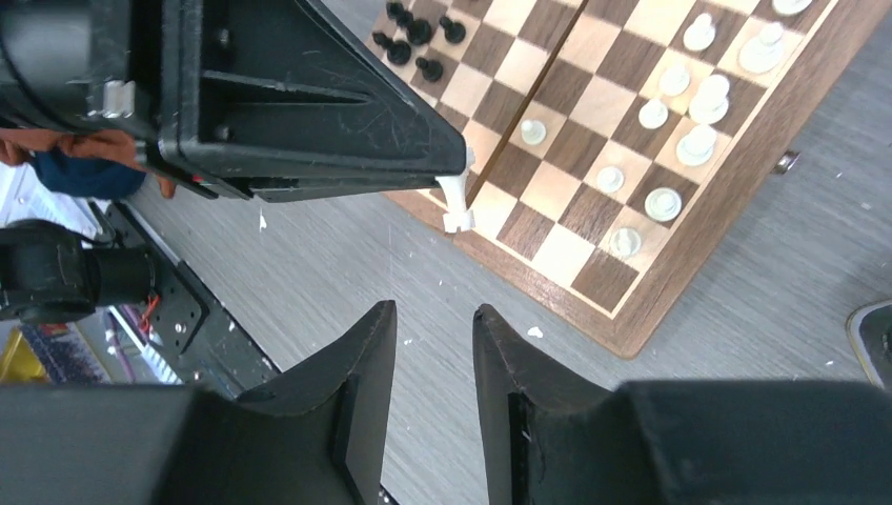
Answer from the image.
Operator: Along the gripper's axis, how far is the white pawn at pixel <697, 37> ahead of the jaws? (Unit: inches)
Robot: 7.2
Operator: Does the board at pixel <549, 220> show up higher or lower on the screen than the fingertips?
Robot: higher
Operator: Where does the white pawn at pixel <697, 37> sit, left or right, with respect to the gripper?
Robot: right
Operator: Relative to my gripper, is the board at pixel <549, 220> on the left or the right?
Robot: right
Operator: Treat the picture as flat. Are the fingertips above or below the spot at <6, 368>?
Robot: above
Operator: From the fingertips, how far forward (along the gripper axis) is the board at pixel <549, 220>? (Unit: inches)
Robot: 5.1
